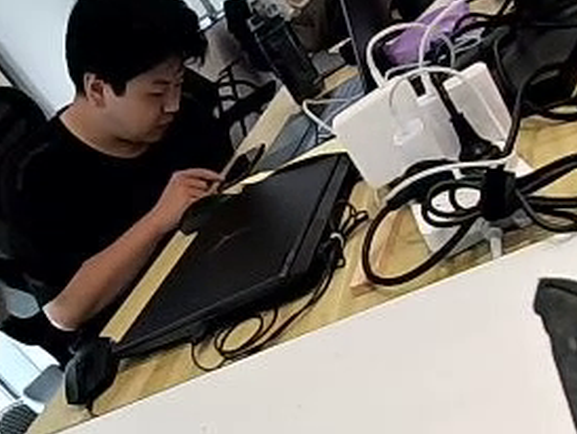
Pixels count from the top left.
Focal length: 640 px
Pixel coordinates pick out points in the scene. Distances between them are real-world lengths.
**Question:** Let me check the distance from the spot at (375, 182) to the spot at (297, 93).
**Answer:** 76.9 cm

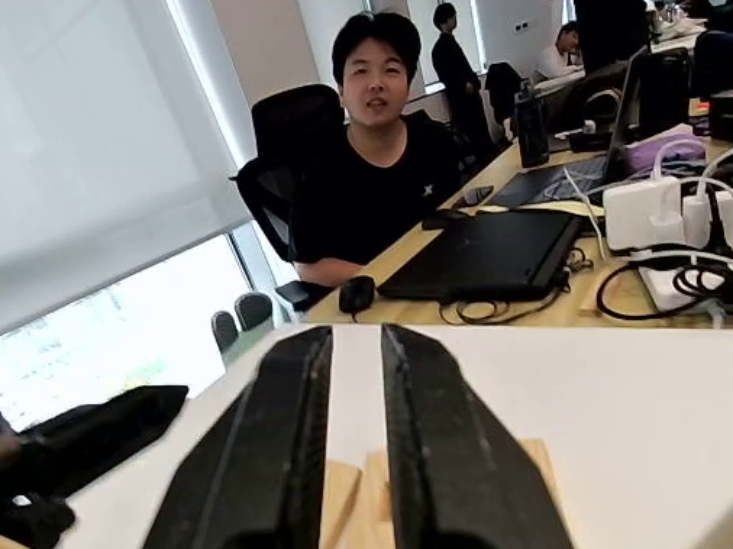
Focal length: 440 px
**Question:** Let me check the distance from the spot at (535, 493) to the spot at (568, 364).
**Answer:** 40.8 cm

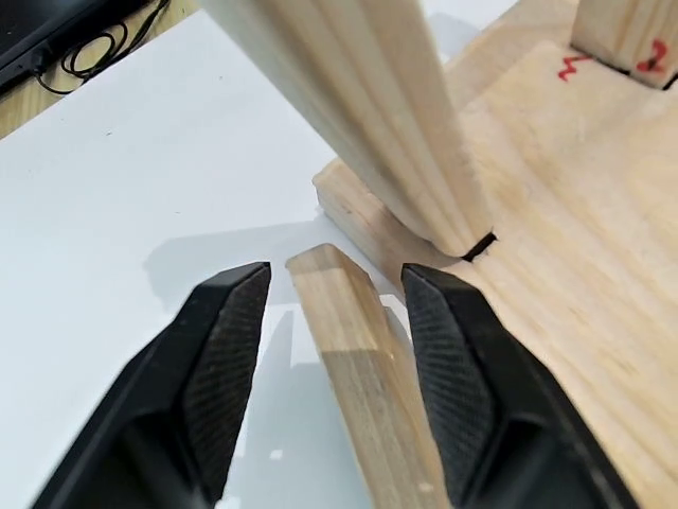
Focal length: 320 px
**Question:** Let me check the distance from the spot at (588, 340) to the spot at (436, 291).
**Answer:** 5.0 cm

